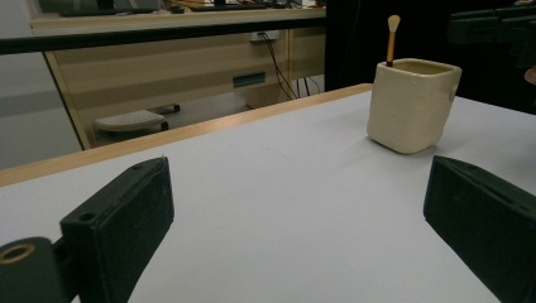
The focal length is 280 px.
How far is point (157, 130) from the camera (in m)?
1.773
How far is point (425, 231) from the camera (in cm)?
24.6
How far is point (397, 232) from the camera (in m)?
0.245
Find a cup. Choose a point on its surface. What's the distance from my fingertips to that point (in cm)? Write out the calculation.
Where the fingertips would meet: at (291, 169), depth ≈ 11.4 cm
Cup: at (416, 85), depth ≈ 31.3 cm
Ahead = object depth − fingertip depth = 31.3 − 11.4 = 19.9 cm
Right of the fingertips ≈ 16.0 cm
Down from the fingertips ≈ -8.4 cm
Total distance = √(ahead² + right² + down²) = √(19.9² + 16.0² + (-8.4)²) = 26.9 cm
